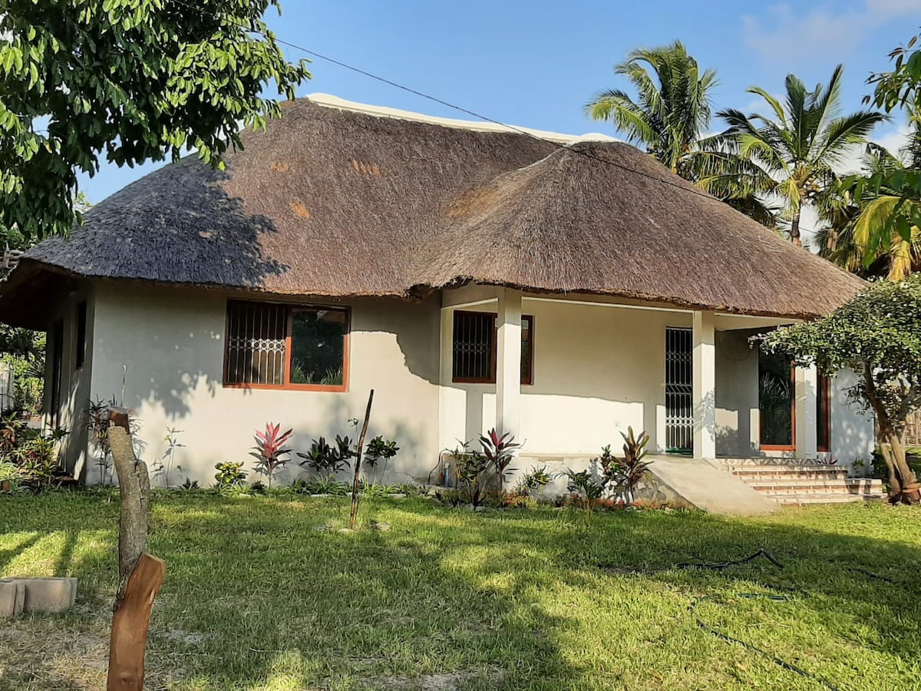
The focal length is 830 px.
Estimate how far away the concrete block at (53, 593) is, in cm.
444.9
